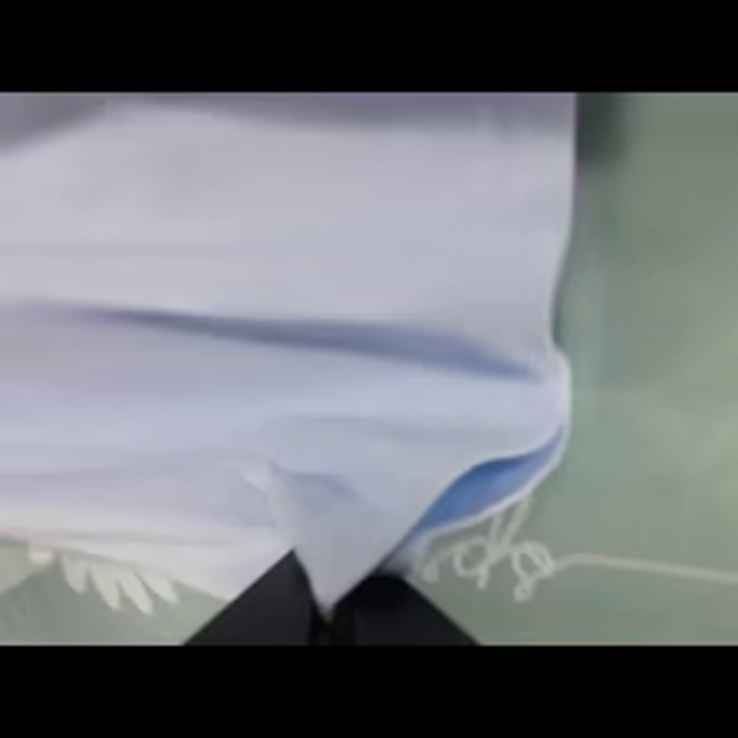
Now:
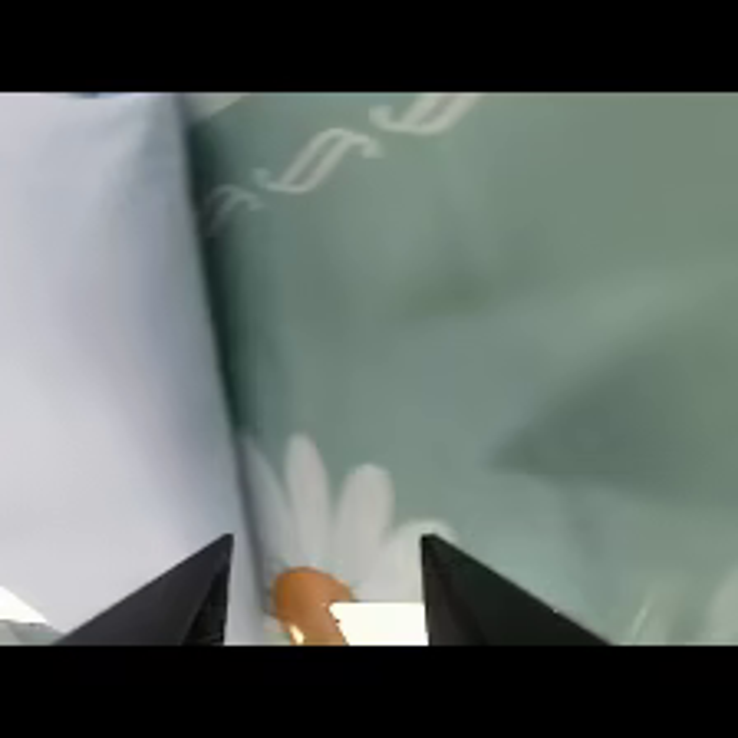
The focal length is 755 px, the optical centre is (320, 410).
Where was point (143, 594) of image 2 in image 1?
on the gripper
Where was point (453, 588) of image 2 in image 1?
on the gripper
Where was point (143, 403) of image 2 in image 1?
out of view
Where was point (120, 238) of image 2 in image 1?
out of view
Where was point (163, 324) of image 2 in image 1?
out of view
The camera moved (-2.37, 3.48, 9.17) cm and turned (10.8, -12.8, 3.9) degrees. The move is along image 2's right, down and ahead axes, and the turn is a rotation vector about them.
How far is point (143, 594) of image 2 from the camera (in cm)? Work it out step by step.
Match in image 1: it moves with the camera, so can't triangulate
Depth by eye ≈ 15.2 cm
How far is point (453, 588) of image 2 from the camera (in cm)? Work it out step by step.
Match in image 1: it moves with the camera, so can't triangulate
Depth by eye ≈ 16.4 cm
